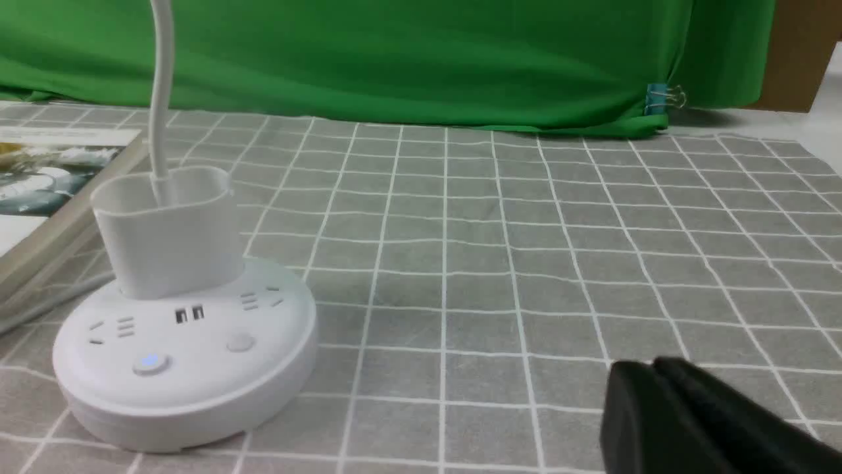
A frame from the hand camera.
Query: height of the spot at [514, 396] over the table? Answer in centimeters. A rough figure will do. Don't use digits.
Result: Zero centimetres.
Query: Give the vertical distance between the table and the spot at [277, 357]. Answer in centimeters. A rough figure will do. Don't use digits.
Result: Two centimetres.
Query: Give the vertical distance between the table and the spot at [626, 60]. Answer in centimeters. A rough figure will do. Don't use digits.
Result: Seven centimetres.
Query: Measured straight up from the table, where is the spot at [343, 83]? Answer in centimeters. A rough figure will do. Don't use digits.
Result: Four centimetres.
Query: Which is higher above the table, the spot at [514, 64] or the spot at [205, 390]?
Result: The spot at [514, 64].
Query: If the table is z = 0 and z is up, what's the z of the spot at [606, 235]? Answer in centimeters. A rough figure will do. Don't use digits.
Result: Zero centimetres.
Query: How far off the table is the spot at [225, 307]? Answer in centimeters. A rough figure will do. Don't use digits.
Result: Three centimetres.
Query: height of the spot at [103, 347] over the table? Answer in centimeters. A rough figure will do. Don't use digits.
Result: Three centimetres.
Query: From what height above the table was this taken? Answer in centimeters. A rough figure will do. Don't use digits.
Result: Twenty-four centimetres.
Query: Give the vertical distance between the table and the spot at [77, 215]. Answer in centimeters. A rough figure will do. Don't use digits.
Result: Three centimetres.
